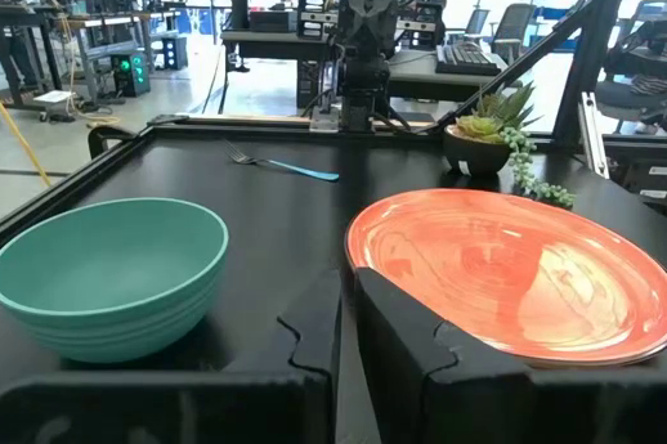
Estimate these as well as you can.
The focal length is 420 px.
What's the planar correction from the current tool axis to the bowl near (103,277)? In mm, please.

You'd move 179 mm left and 106 mm down.

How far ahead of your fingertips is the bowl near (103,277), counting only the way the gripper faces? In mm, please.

202 mm.

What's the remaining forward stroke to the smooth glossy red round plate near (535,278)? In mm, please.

Around 220 mm to go.

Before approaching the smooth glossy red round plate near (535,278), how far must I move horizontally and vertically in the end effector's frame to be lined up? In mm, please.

It's 181 mm right and 116 mm down.

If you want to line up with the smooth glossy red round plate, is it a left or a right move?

Confirmed: right.

